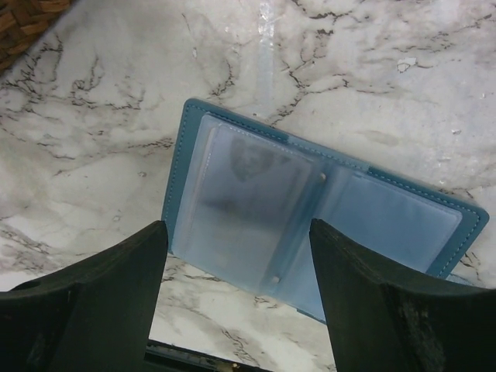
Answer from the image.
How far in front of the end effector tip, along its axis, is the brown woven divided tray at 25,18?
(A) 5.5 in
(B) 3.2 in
(B) 3.2 in
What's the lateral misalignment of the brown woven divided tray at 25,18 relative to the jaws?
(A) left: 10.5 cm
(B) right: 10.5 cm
(A) left: 10.5 cm
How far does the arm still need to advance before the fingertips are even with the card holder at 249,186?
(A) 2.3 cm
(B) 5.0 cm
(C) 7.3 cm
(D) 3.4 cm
(A) 2.3 cm
